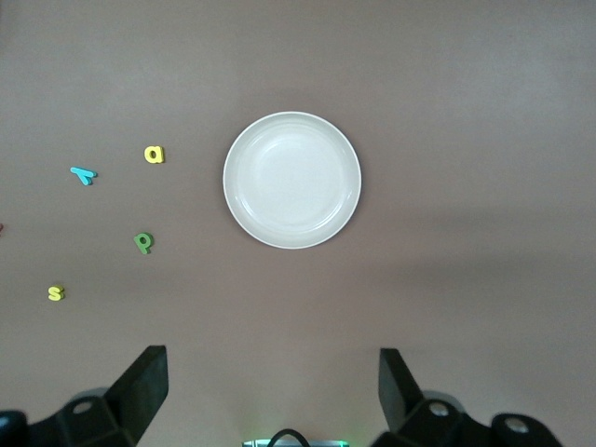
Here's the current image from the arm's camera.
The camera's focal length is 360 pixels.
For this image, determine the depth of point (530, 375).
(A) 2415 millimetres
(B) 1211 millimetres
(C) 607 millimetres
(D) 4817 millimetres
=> C
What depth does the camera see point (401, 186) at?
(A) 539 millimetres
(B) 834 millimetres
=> A
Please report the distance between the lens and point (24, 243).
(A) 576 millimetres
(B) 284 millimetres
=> A
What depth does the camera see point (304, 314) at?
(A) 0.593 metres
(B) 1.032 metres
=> A
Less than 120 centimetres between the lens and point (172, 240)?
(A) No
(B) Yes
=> B
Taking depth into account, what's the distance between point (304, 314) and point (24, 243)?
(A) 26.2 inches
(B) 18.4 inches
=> B
